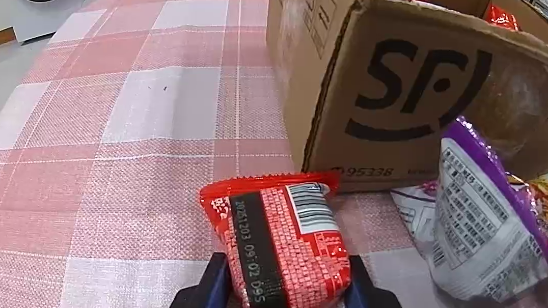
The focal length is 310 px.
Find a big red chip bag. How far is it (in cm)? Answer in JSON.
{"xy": [288, 258], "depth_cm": 10.9}
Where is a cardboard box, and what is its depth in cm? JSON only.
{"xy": [373, 72], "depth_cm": 9.9}
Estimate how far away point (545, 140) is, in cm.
13.9
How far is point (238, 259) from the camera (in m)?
0.11
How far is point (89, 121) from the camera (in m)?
0.18
